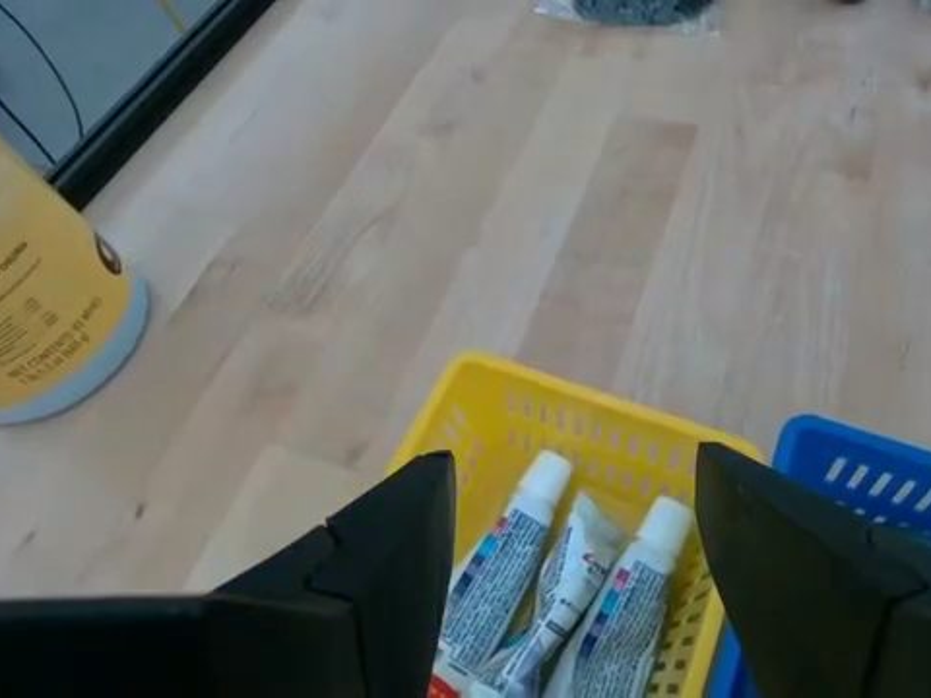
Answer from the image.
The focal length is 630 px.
Q1. Looking down from my wrist, is the yellow tray at (491, 396) off to my left?
a) No b) Yes
A1. b

Q2. How far ahead of your fingertips is the yellow tray at (491, 396), counting only the way the gripper faces?
a) 45.0 cm b) 12.8 cm c) 24.0 cm
A2. b

